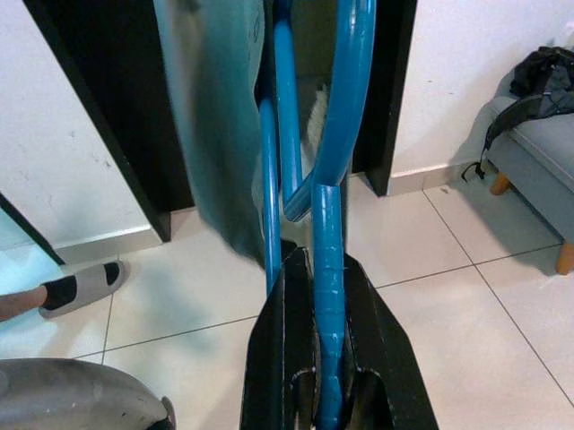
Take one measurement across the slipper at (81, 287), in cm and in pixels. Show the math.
Actual size: about 10.1 cm
Edge pixels: (76, 273), (87, 304)
Apparent size = sqrt((87 - 76)^2 + (304 - 273)^2) = 33 px
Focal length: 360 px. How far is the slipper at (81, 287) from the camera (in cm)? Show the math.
Depth = focal length * actual size / apparent size = 360 * 10.1 / 33 = 110.2 cm
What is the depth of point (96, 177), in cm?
99.9
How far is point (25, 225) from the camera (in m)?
1.07
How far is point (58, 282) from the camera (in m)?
1.06
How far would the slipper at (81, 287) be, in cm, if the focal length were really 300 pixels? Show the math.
Depth = focal length * actual size / apparent size = 300 * 10.1 / 33 = 91.8 cm
